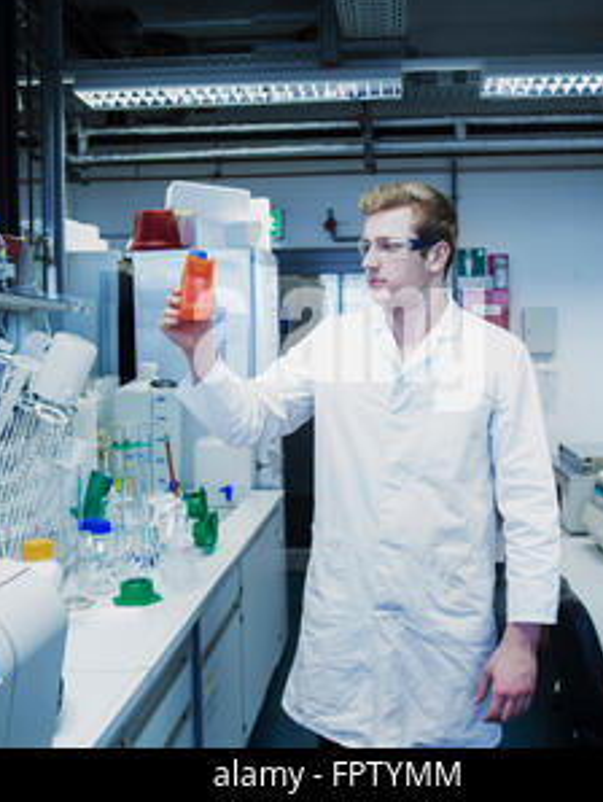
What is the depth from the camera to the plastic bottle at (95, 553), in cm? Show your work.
Opposite edges: (94, 517), (95, 599)
Physical size parallel to the image plane ≈ 18.4 cm
Size in the image = √((95 − 94)² + (599 − 517)²) = 82 px
Focal length ≈ 690 px
Distance = focal length × physical size ÷ size in the image = 690 × 18.4 ÷ 82 = 154.8 cm
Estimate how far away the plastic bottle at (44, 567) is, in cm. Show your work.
Opposite edges: (42, 536), (57, 592)
Physical size parallel to the image plane ≈ 10.9 cm
Size in the image = √((57 − 42)² + (592 − 536)²) = 58 px
Distance = focal length × physical size ÷ size in the image = 690 × 10.9 ÷ 58 = 129.7 cm
